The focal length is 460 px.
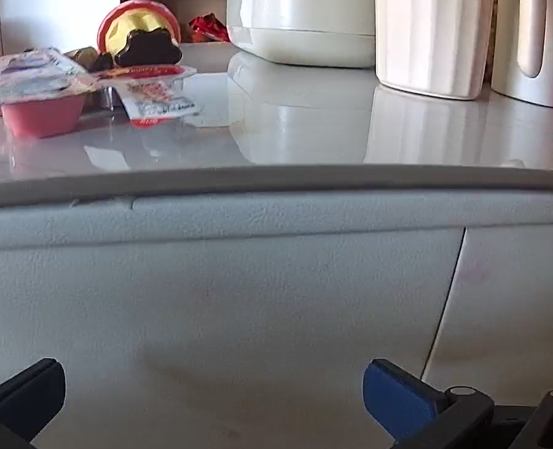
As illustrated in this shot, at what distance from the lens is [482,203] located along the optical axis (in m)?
0.152

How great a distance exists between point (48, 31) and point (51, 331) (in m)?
1.497

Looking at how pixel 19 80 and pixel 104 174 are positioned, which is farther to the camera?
pixel 19 80

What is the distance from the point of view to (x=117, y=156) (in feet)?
0.443

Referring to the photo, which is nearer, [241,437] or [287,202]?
[287,202]

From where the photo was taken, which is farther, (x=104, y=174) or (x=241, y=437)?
(x=241, y=437)

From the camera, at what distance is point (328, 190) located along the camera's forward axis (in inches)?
5.45

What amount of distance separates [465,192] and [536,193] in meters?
0.035

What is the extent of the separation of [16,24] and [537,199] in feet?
5.234

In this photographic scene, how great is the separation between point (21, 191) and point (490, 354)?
0.204 m

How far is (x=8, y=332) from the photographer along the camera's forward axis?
0.137 m

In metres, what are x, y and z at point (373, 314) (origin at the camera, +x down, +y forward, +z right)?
(0.032, 0.165, 0.036)

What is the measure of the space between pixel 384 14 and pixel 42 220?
24.2cm

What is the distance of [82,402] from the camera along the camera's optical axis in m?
0.158

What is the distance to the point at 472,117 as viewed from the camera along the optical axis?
229 mm

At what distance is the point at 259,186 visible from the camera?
0.132 metres

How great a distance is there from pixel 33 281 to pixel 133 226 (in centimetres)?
3.9

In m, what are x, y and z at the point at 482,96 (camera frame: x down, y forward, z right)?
(-0.096, 0.309, 0.155)

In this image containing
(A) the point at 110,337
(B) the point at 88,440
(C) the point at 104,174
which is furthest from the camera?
(B) the point at 88,440

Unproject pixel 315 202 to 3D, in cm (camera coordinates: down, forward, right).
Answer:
(-0.7, 13.8, 1.2)

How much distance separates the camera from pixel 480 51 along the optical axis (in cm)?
25.7

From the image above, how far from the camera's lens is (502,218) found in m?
0.158

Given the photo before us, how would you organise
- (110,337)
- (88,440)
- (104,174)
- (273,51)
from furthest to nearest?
(273,51), (88,440), (110,337), (104,174)
